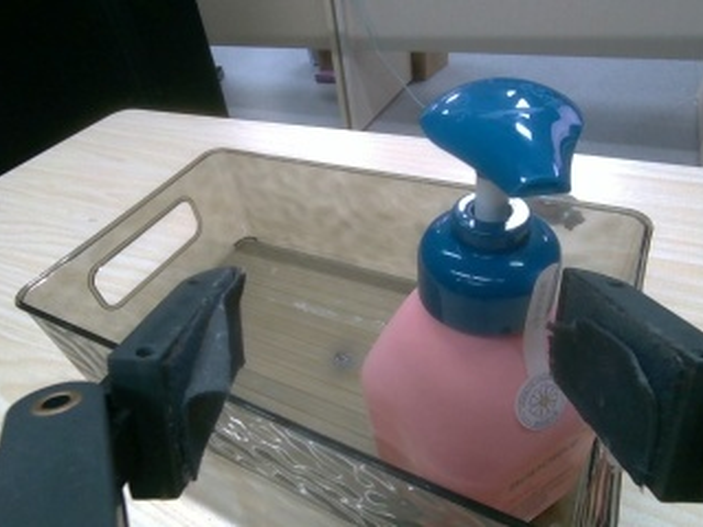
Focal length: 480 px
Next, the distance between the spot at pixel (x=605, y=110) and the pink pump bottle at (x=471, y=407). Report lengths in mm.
2027 mm

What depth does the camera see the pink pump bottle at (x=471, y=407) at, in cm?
13.1 cm

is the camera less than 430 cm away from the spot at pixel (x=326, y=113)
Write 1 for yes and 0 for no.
1

